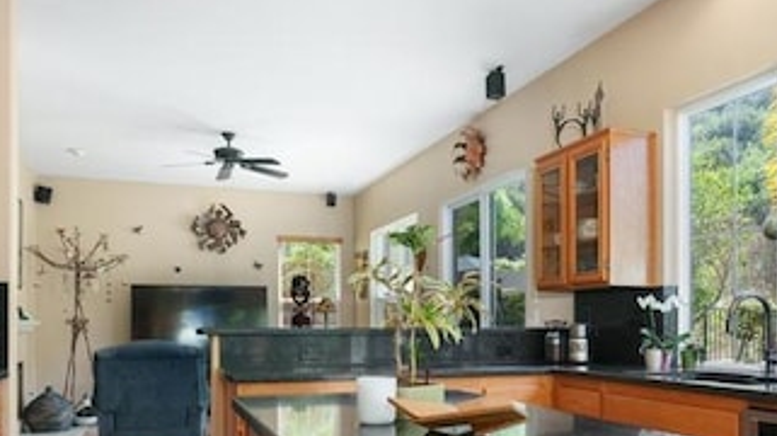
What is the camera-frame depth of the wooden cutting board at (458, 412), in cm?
159.8
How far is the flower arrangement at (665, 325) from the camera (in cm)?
402.3
